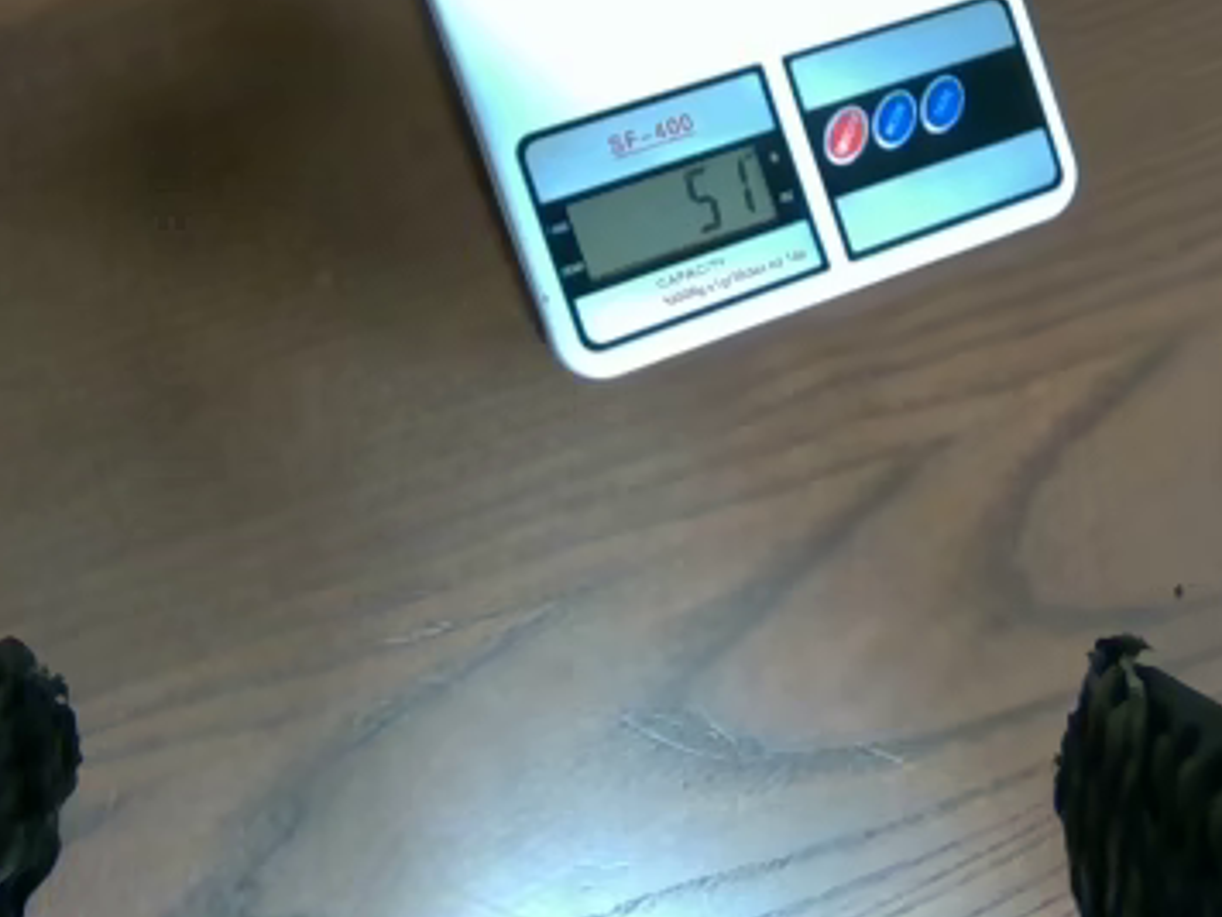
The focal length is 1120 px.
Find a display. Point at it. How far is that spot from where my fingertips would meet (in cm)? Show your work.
Where the fingertips would meet: at (571, 725), depth ≈ 9.5 cm
Display: at (698, 204), depth ≈ 28.0 cm
Forward = object depth - fingertip depth = 28.0 - 9.5 = 18.5 cm
Right of the fingertips ≈ 3.0 cm
Down from the fingertips ≈ -6.5 cm
Straight-line distance = √(forward² + right² + down²) = √(18.5² + 3.0² + (-6.5)²) = 19.8 cm
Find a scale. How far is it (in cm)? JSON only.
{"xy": [736, 32], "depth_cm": 28.2}
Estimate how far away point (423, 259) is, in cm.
28.4
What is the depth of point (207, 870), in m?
0.254
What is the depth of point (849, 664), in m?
0.285
